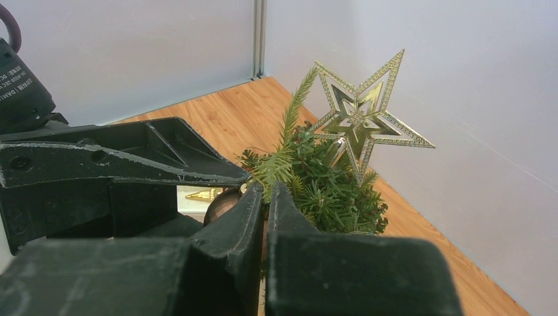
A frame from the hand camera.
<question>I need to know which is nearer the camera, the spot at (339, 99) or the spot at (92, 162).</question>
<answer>the spot at (92, 162)</answer>
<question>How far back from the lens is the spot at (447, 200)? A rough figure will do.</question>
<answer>approx. 0.59 metres</answer>
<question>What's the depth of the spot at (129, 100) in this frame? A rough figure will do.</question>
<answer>approx. 0.85 metres</answer>
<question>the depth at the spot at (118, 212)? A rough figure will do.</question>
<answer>approx. 0.17 metres</answer>
